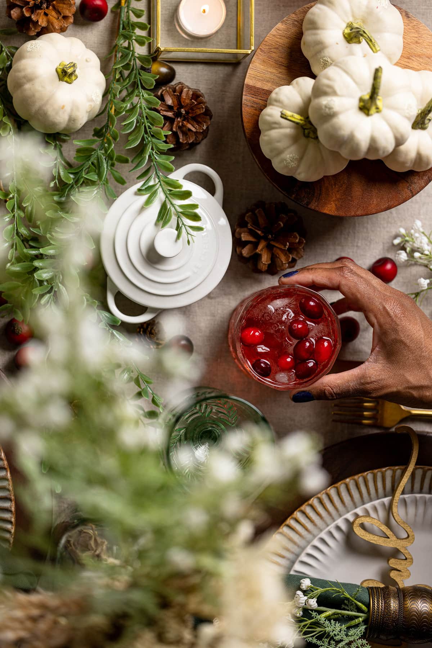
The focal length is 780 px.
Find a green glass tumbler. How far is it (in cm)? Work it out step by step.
Position in the image: (210, 430)
Edges: (167, 442), (262, 414)
Size in the image = √((262 - 167)² + (442 - 414)²) = 99 px
Real size ≈ 8.1 cm
Distance from the camera = focal length × real size / size in the image = 780 × 8.1 / 99 = 63.8 cm
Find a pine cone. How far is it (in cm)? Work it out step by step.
Position in the image: (270, 237)
Edges: (261, 201), (278, 271)
Size in the image = √((278 - 261)² + (271 - 201)²) = 72 px
Real size ≈ 6.1 cm
Distance from the camera = focal length × real size / size in the image = 780 × 6.1 / 72 = 66.1 cm
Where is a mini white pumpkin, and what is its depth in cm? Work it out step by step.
Position in the image: (363, 107)
Edges: (310, 106), (416, 107)
Size in the image = √((416 - 310)² + (107 - 106)²) = 106 px
Real size ≈ 7.5 cm
Distance from the camera = focal length × real size / size in the image = 780 × 7.5 / 106 = 55.2 cm
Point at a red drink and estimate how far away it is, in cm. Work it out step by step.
Position in the image: (284, 336)
Edges: (230, 330), (340, 343)
Size in the image = √((340 - 230)² + (343 - 330)²) = 111 px
Real size ≈ 8.9 cm
Distance from the camera = focal length × real size / size in the image = 780 × 8.9 / 111 = 62.5 cm
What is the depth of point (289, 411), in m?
0.69
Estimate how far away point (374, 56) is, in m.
0.56
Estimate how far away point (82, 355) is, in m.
0.47
